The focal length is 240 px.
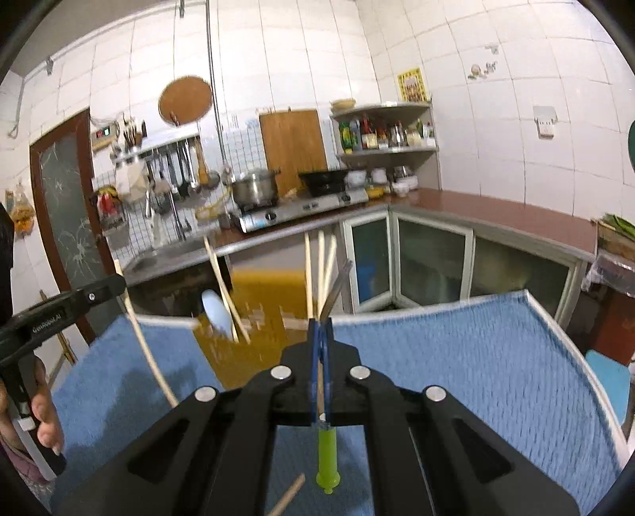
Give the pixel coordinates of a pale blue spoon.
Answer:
[216,313]

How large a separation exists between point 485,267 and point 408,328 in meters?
0.755

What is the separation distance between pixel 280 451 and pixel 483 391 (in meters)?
0.268

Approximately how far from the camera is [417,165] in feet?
5.425

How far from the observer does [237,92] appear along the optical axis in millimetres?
1274

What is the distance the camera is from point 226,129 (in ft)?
4.369

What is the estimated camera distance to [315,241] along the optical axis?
4.127 feet

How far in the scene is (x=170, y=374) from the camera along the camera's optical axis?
0.343 metres

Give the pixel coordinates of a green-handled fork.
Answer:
(326,457)

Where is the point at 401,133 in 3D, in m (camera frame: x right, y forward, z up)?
(0.559, 1.408, 0.853)

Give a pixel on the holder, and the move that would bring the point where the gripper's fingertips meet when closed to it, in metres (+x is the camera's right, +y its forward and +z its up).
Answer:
(261, 317), offset (-0.076, 0.183, -0.038)

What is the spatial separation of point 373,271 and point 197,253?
966 mm

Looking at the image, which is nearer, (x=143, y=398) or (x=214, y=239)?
(x=143, y=398)

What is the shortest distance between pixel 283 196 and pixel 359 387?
1.601 m

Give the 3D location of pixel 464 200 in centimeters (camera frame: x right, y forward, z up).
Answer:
(83.0, 118.2, 34.4)

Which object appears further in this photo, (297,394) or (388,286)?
(388,286)

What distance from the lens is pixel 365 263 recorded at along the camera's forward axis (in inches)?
54.35

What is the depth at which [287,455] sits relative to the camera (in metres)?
0.212

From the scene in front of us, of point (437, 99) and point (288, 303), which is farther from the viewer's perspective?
point (437, 99)

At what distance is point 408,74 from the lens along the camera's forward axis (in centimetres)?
135.1
